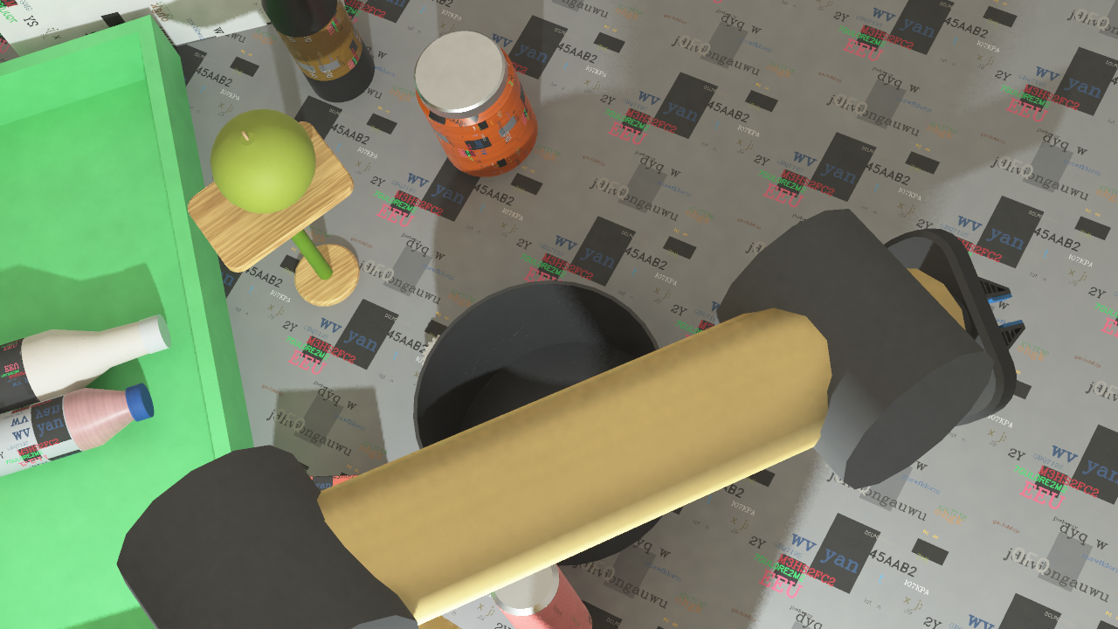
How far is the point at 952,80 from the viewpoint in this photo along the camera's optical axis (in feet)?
6.316

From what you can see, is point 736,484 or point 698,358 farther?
point 736,484

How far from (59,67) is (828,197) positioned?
0.693m

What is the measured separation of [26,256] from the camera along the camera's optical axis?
2042mm

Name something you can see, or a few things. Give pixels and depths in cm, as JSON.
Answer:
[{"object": "can", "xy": [542, 602], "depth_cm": 167.5}]

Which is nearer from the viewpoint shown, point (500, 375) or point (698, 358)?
point (698, 358)

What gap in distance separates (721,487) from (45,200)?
3.351ft

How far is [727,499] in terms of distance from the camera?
1.819 metres

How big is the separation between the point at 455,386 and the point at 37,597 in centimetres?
39.4

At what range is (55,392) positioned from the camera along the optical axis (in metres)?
1.937

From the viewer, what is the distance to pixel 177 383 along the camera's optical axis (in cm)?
195.9

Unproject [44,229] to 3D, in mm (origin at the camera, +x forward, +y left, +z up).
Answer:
(2049, 459, 76)

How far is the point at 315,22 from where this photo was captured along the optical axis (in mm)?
1926

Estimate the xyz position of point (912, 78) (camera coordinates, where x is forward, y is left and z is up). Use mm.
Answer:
(1934, -297, 199)

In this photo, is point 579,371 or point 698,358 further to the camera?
point 579,371

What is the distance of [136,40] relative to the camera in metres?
2.036

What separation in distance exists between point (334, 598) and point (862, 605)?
0.765m

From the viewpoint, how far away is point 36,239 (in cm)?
204.6
